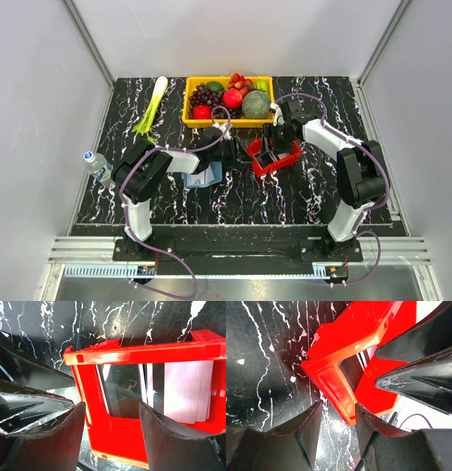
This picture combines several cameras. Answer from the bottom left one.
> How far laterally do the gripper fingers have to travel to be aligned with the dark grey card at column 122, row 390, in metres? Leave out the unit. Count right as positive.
+0.012
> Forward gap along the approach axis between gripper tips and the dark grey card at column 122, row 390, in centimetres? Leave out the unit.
3.8
